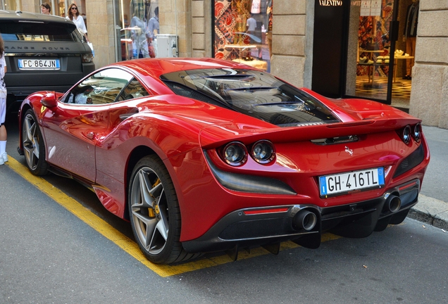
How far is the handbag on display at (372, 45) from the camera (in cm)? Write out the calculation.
Edge pixels: (365, 46), (379, 46)
Actual size ≈ 26.9 cm
Size in pixels = 379 − 365 = 14 px
Focal length ≈ 580 px
Distance = focal length × actual size / size in pixels = 580 × 26.9 / 14 = 1114.4 cm
